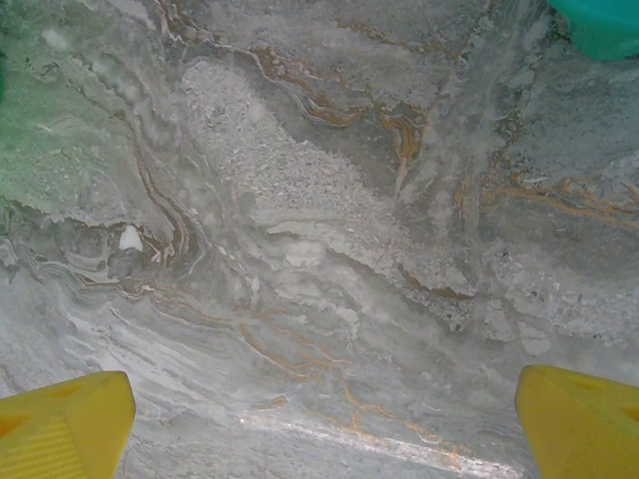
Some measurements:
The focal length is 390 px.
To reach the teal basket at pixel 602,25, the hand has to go right.
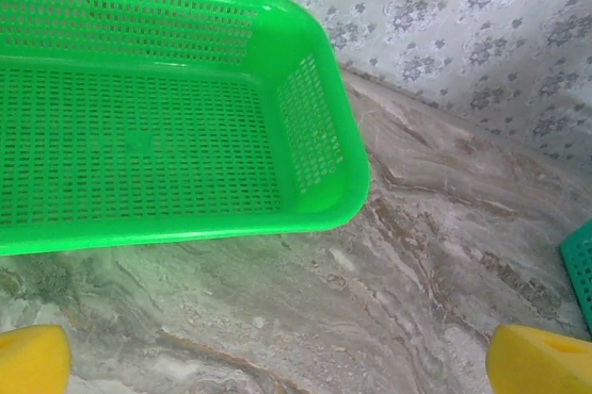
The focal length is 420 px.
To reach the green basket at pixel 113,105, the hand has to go left.
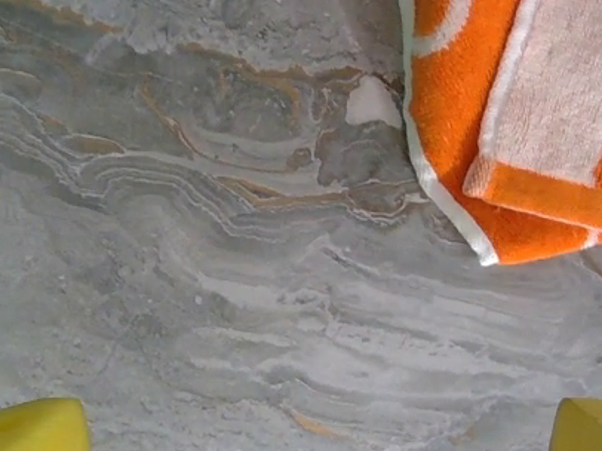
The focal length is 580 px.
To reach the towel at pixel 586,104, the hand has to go right.
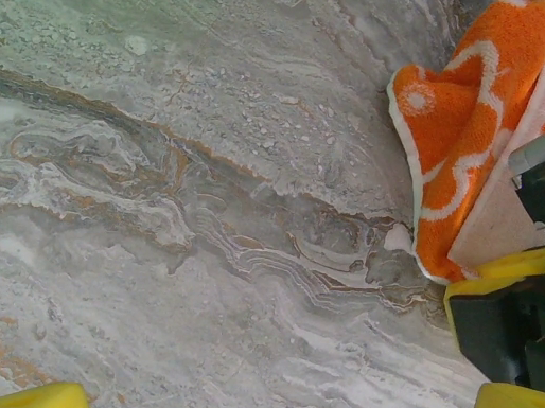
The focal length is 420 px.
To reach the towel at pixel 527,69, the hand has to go right.
